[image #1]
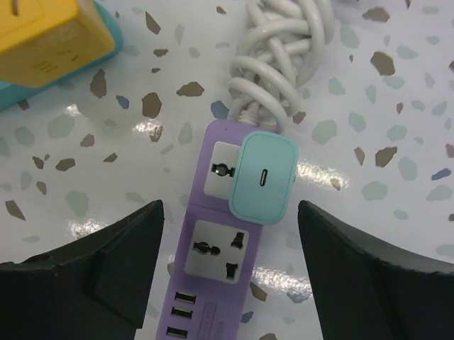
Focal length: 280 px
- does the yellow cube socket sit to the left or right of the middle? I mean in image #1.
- Left
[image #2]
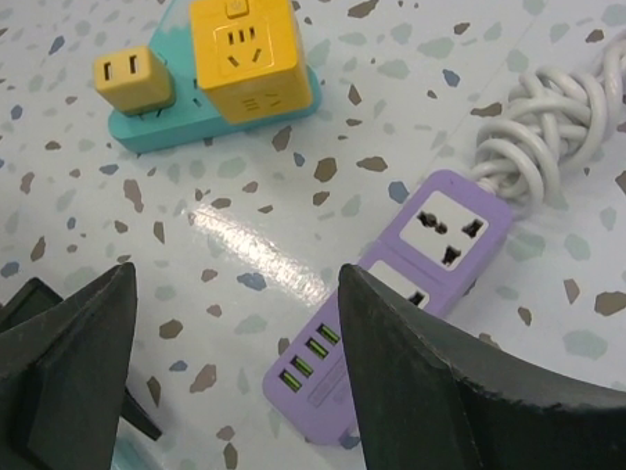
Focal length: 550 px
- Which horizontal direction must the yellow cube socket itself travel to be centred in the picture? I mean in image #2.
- Right
